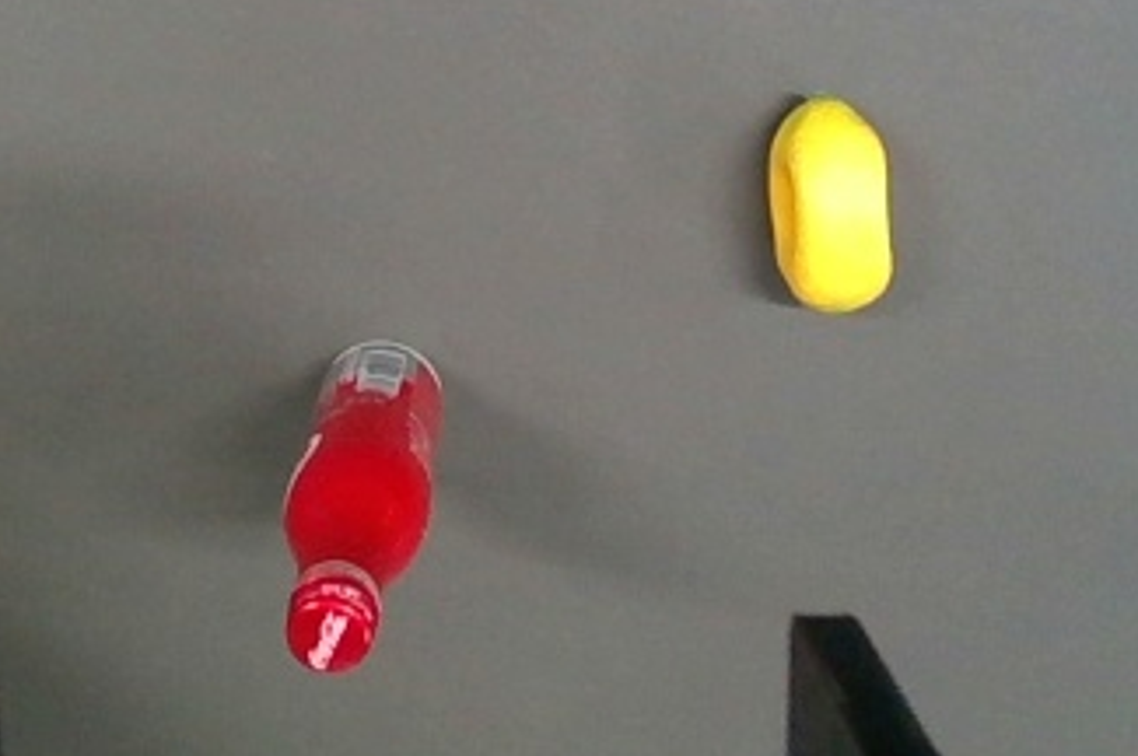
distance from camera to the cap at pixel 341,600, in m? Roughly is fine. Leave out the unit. 0.42
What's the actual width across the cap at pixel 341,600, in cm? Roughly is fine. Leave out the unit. 3
